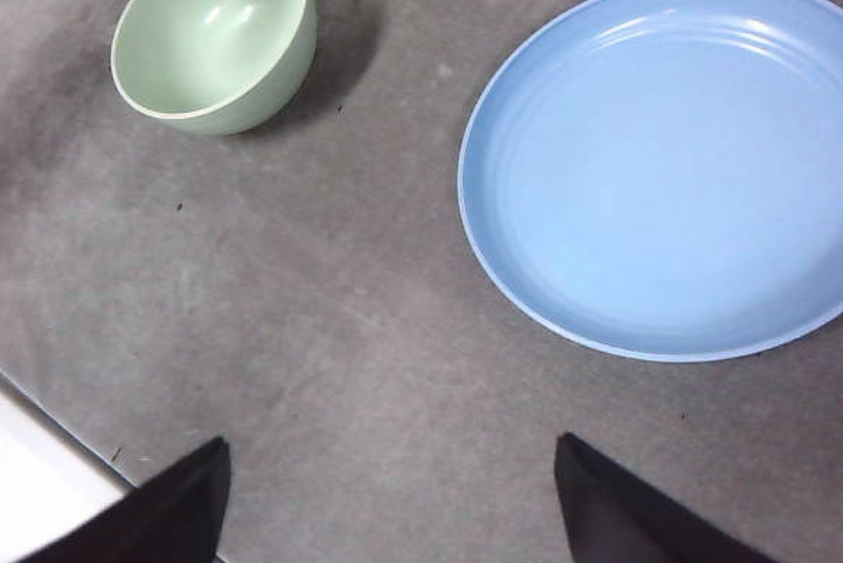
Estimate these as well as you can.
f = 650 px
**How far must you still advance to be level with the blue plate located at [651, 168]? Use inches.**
Approx. 8.8in.

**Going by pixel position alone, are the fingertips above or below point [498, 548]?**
The fingertips appear above point [498, 548] in the picture.

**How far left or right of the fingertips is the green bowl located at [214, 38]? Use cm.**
Probably 12.3cm to the left.

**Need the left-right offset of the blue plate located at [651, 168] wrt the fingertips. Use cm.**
Close to 12.9cm to the right.

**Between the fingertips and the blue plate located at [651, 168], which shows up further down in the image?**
The fingertips are further down in the image.

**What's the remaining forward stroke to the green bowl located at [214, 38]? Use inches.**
15.1in or so.

